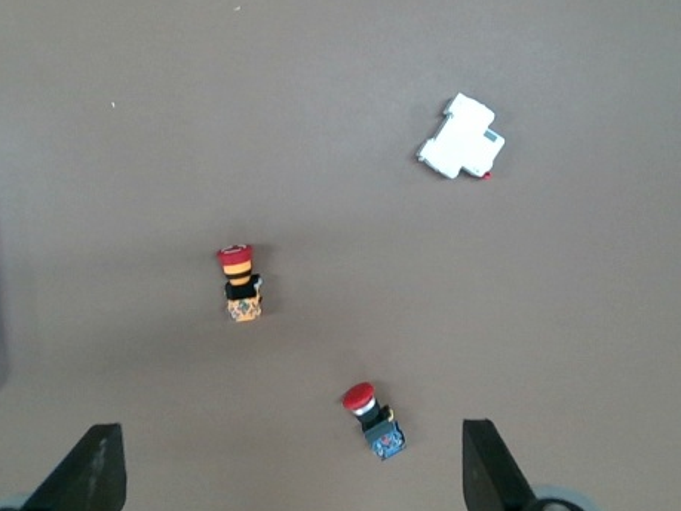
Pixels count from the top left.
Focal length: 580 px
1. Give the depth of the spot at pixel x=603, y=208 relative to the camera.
around 61.9 centimetres
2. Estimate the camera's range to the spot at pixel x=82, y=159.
around 61.2 centimetres
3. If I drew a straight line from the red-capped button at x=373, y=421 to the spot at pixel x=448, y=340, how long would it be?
around 12.0 centimetres
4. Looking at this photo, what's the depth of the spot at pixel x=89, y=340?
around 64.7 centimetres
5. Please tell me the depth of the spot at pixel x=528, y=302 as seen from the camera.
around 63.6 centimetres
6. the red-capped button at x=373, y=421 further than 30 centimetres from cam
yep
